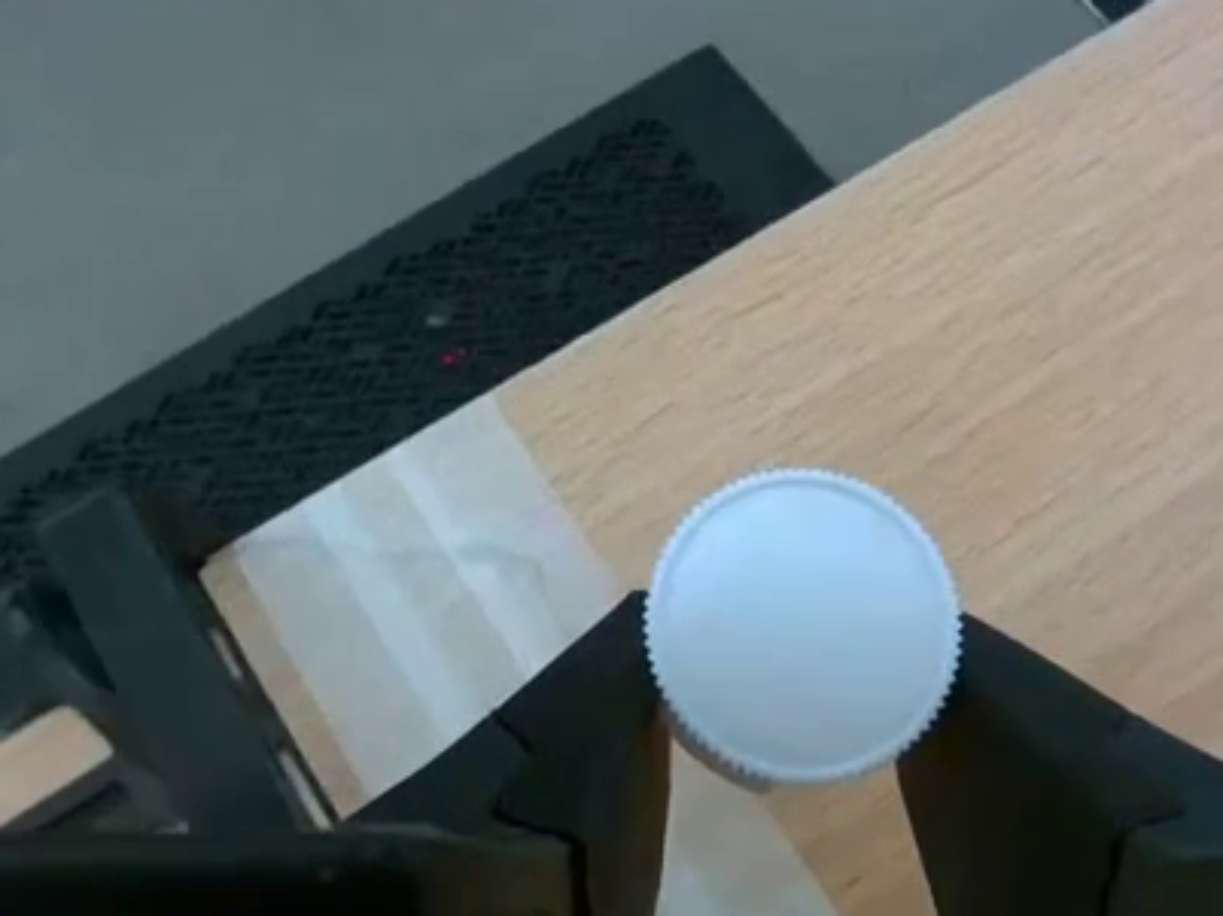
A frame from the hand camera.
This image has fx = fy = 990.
Q1. Teleop here, how wide is the orange bottle so I can set the jaws?
A. 0.105 m
B. 0.053 m
C. 0.013 m
D. 0.026 m
A1. D

Q2. please estimate depth for the orange bottle
A. 0.038 m
B. 0.402 m
C. 0.183 m
D. 0.084 m
A2. D

